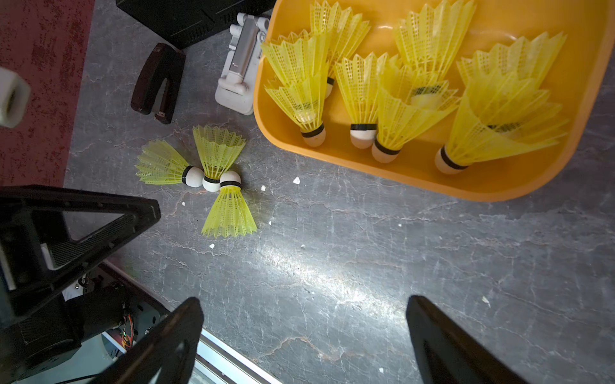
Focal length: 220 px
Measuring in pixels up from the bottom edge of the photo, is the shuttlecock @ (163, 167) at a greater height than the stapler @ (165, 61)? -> No
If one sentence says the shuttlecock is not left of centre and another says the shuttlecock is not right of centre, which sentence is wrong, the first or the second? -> The first
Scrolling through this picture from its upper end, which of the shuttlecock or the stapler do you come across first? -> The stapler
